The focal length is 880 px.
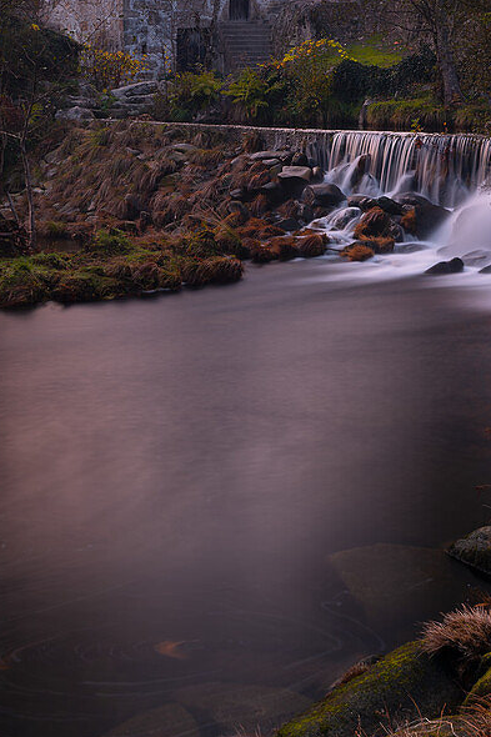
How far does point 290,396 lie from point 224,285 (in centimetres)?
732

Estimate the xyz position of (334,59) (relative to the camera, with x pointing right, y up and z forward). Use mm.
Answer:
(3271, 11406, 31345)

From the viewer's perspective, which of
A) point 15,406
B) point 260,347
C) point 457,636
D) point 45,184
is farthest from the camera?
point 45,184

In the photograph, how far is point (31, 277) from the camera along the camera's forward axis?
1713 cm

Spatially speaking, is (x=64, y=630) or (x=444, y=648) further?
(x=64, y=630)

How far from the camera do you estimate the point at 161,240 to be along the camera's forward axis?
819 inches

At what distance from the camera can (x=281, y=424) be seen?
10.8 m

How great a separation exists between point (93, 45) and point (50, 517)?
122 feet

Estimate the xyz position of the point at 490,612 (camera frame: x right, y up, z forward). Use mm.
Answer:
(1618, -1597, 5937)

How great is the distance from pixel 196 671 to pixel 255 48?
3970 centimetres

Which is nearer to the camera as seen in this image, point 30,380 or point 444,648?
point 444,648

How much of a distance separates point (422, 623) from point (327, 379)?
654cm

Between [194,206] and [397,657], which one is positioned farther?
[194,206]

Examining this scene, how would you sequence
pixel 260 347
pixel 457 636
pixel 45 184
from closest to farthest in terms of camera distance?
pixel 457 636, pixel 260 347, pixel 45 184

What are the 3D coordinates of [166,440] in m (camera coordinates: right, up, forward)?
(-0.92, -0.82, 10.43)

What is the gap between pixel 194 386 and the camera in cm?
1248

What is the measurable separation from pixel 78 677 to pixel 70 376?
24.4 ft

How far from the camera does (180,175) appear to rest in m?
27.6

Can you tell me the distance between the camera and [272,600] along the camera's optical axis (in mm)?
6696

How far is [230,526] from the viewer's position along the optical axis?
8.08 meters

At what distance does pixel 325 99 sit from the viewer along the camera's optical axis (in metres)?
30.6

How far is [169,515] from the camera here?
8.40m

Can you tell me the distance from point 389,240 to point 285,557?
1470 centimetres
